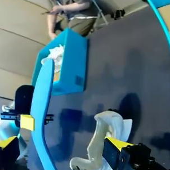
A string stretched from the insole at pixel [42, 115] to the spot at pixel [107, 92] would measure 334 mm.
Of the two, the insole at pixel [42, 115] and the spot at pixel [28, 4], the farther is the spot at pixel [28, 4].
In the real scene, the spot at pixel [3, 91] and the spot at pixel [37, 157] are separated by 1442 mm, point to point.
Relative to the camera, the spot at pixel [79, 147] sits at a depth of 469 mm.
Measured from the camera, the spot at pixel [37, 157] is 698 mm away.
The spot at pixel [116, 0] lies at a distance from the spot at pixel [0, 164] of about 1814 mm.
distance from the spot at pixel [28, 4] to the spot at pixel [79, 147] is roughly 2764 mm
